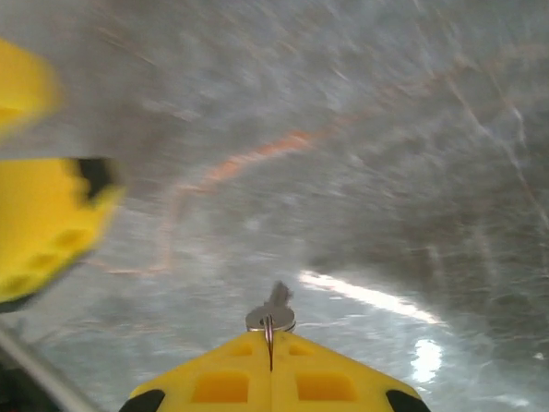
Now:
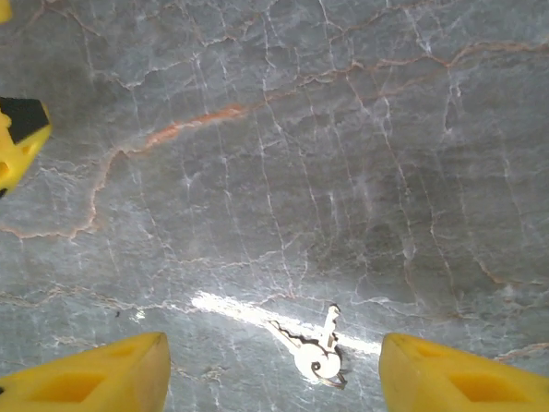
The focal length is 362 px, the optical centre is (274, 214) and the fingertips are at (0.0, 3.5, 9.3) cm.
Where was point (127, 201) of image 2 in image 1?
[195, 244]
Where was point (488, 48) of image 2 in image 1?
out of view
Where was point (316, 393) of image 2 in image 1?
out of view
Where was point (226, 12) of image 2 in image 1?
[284, 17]
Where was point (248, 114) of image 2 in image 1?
[317, 142]
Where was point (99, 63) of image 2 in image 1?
[155, 94]
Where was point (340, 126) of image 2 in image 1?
[445, 154]
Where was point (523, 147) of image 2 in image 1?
out of view
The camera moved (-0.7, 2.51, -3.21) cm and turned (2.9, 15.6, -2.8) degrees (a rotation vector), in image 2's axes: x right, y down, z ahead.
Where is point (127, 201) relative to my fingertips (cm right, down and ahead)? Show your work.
In image 1: (195, 244)
Lens distortion: small
Without the rotation = (195, 244) rotated by (-2.9, -15.6, 2.8) degrees = (79, 260)
Disparity in y = 260 − 201 = 59 px
Pixels from centre = 260 − 214 = 46 px
Depth = (focal length × move down − pixels from centre × move ahead) / disparity = (362 × 2.51 − 46 × (-3.21)) / 59 = (908.62 − (-147.66)) / 59 = 1056.28 / 59 = 17.9 cm
Right of the camera = (x − centre x) × depth / focal length = (127 − 274) × 17.9 / 362 = -7.3 cm
Down from the camera = (y − centre y) × depth / focal length = (201 − 214) × 17.9 / 362 = -0.6 cm
From the fingertips = (right, down, depth) − fingertips = (-7.3, -0.6, 17.9) − (0.0, 3.5, 9.3) = (-7.3, -4.1, 8.6) cm
Between the fingers? no
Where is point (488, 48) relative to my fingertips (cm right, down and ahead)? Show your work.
In image 1: out of view, so can't triangulate
Estimated depth ≈ 12.2 cm
Right of the camera = (x − centre x) × depth / focal length = (488 − 274) × 12.2 / 362 = 7.2 cm
Down from the camera = (y − centre y) × depth / focal length = (48 − 214) × 12.2 / 362 = -5.6 cm
From the fingertips = (right, down, depth) − fingertips = (7.2, -5.6, 12.2) − (0.0, 3.5, 9.3) = (7.2, -9.1, 2.9) cm
Between the fingers? no
